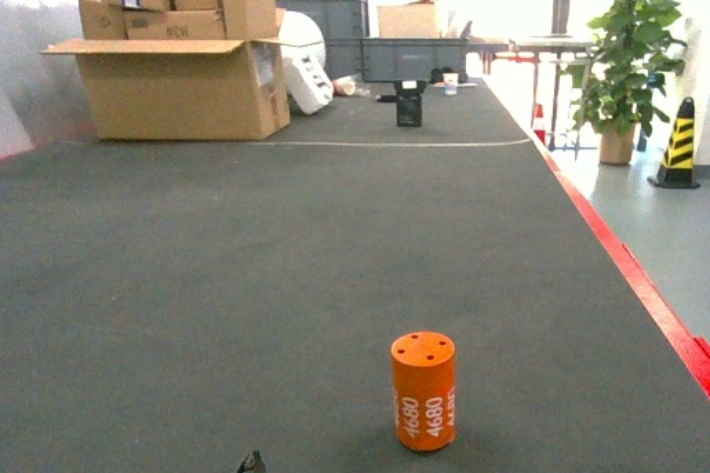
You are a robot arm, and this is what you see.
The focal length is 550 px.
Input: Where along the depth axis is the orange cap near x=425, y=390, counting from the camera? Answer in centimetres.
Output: Roughly 37.4 centimeters from the viewpoint.
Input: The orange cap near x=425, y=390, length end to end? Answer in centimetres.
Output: I'd guess 8.7 centimeters.
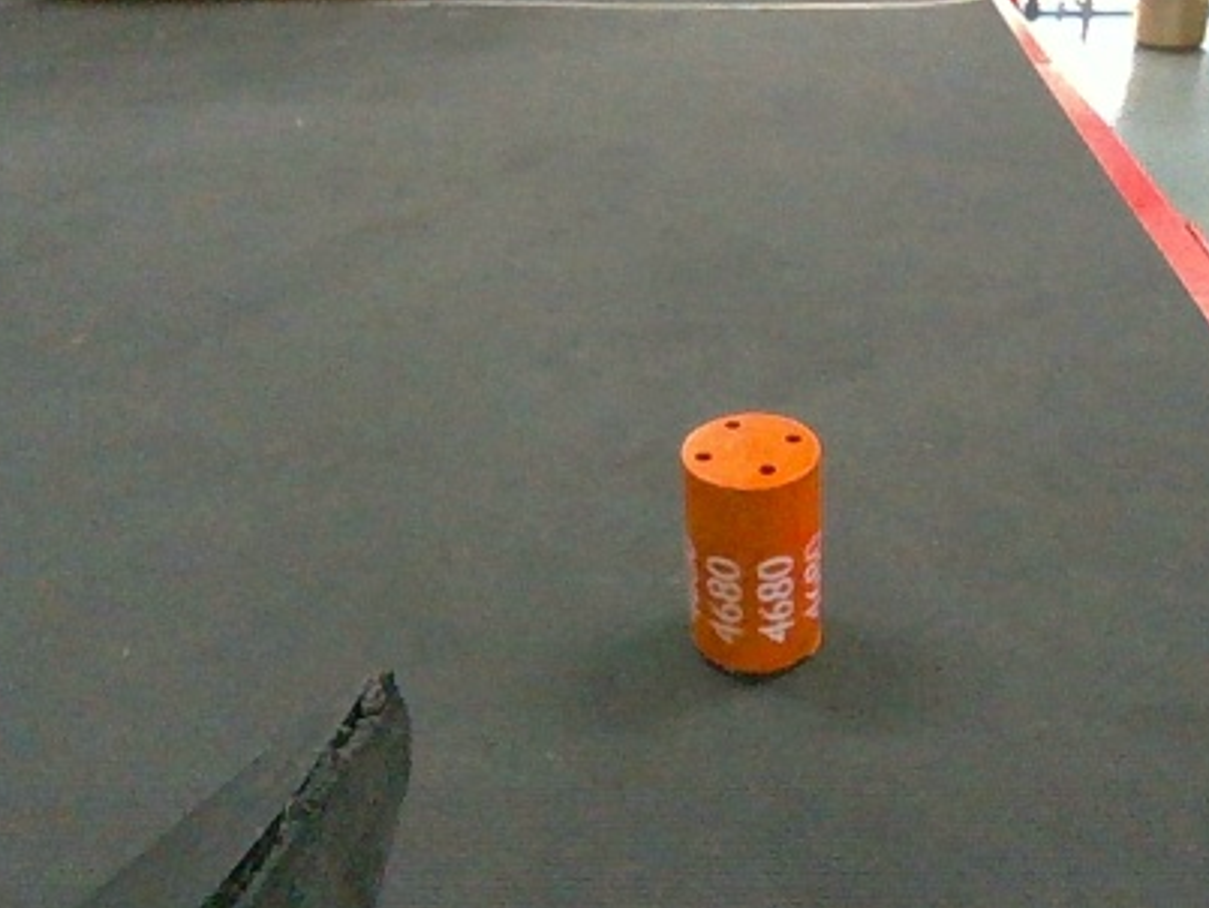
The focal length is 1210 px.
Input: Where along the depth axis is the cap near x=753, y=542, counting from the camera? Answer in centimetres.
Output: Roughly 37.6 centimeters from the viewpoint.
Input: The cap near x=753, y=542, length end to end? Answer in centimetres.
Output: I'd guess 8.7 centimeters.
